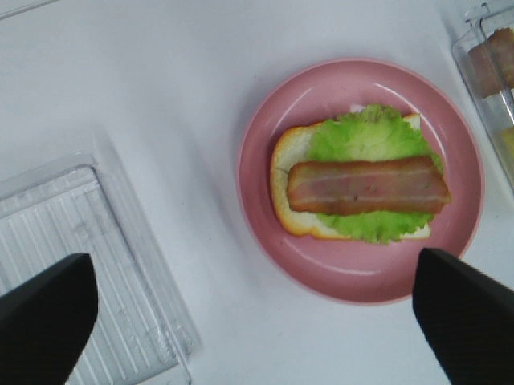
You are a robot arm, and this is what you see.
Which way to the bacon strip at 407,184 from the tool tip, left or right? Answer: right
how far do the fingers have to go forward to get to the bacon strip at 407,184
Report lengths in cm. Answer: 20.3
